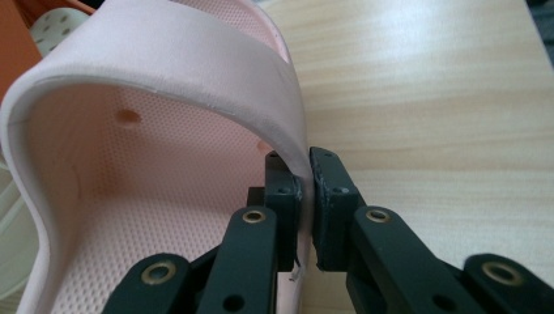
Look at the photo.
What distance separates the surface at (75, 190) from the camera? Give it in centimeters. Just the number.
12.3

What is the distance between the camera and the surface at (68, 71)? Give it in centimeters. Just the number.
7.2

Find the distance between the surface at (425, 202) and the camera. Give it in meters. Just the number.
0.148

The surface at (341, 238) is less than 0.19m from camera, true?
yes

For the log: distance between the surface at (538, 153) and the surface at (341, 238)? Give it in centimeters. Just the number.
13.1

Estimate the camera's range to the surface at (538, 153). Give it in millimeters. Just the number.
140

